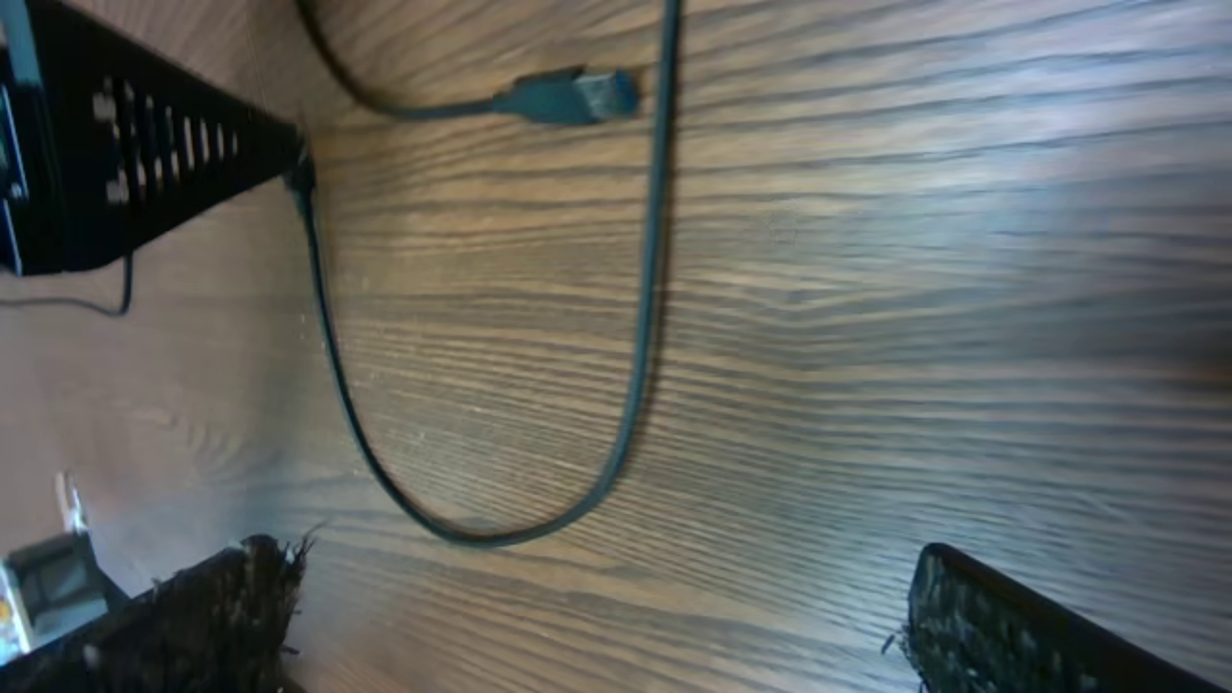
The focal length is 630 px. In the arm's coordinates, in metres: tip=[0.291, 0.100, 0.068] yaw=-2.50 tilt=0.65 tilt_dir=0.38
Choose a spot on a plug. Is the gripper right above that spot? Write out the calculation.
Plug: pixel (563, 97)
Where the gripper would land: (800, 415)
Offset right in the image ≈ -0.073 m
Offset up in the image ≈ 0.079 m
Image right, in the arm's axes = (cos(yaw), sin(yaw)) = (cos(-2.50), sin(-2.50)) = (-0.801, -0.598)
Image up, in the arm's axes = (-sin(yaw), cos(yaw)) = (0.598, -0.801)
Move = offset right · image right + offset up · image up = -0.073 · (-0.801, -0.598) + 0.079 · (0.598, -0.801) = (0.106, -0.020) m
Goal = tip + move = (0.291, 0.100) + (0.106, -0.020) = (0.397, 0.080) m
Distance to move = √(0.106² + (-0.020)²) = 0.108 m
Lined up (within 0.02 m)? 0.108 ≥ 0.02, so no
